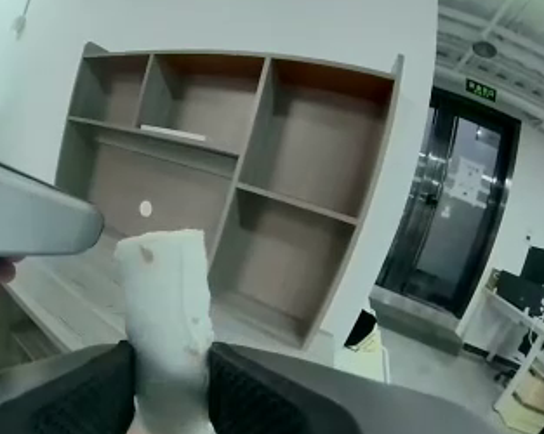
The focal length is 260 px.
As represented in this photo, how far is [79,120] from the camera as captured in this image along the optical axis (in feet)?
2.002

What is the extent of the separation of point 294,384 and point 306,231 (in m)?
0.575

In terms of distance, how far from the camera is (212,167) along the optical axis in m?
0.669

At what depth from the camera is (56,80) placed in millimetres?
782

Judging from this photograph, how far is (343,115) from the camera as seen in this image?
0.613 metres

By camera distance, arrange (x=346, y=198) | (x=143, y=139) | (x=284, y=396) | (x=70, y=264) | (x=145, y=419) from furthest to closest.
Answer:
(x=143, y=139) → (x=346, y=198) → (x=70, y=264) → (x=145, y=419) → (x=284, y=396)

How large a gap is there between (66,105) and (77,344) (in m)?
0.979

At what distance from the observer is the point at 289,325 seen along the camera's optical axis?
2.009 feet

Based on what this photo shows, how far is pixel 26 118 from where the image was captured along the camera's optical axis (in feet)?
2.739

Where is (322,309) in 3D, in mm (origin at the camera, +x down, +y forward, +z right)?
(181, 531, 105)

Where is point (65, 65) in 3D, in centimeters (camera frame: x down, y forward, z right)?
(-66.8, 77.0, -80.8)

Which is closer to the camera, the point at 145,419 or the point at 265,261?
the point at 145,419

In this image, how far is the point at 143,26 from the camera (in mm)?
693

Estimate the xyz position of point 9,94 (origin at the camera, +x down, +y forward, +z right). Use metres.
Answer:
(-0.709, 0.864, -1.353)

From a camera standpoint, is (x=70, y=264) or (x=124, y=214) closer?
(x=70, y=264)

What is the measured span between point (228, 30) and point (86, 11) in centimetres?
71.4

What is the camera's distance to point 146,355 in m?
0.090

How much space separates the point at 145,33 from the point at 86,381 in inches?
38.63

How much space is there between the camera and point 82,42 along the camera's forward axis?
29.29 inches

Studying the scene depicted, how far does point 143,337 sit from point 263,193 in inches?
17.62

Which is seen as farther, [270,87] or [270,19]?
[270,19]

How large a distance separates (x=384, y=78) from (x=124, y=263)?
550 mm

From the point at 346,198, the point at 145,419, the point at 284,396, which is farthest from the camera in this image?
the point at 346,198
